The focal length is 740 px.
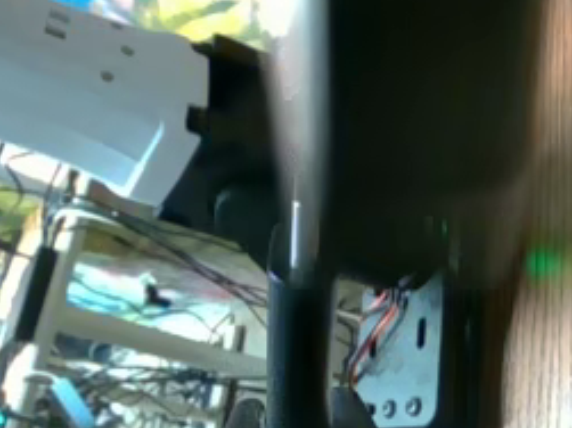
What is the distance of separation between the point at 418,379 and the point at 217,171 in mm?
143

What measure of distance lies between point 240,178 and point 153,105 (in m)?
0.05

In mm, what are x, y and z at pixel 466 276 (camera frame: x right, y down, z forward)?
(90, 31, 373)

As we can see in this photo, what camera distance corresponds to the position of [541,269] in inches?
13.74

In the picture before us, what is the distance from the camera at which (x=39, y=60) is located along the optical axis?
27.9 centimetres

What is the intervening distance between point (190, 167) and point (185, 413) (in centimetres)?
234.2

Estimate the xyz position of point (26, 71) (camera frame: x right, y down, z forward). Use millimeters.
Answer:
(-98, -54, 276)

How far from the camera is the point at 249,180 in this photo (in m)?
0.31

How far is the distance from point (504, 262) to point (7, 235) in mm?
1805

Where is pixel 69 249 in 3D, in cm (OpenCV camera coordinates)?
(-44.6, 7.2, 152.3)

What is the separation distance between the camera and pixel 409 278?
38.5 cm

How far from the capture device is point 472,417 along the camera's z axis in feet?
1.15

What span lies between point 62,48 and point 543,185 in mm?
233

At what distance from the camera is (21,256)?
155.6cm

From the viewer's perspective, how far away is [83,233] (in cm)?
155.1

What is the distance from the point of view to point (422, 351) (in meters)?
0.36

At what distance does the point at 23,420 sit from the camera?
1383 millimetres
